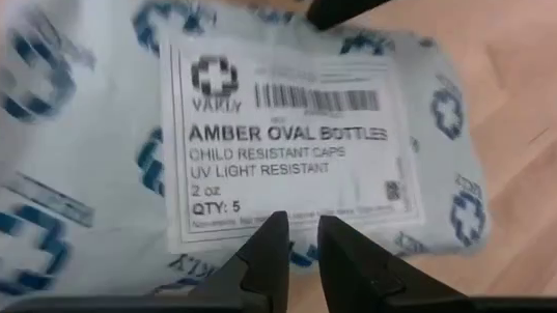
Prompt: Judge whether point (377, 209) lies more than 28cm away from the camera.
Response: Nope.

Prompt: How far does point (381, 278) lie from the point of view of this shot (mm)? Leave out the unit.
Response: 64

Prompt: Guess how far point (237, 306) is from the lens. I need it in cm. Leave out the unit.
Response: 3.4

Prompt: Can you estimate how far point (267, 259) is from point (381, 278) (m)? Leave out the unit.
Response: 0.024

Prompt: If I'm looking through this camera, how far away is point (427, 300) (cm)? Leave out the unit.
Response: 5.5

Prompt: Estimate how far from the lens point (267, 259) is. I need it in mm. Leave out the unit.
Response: 72

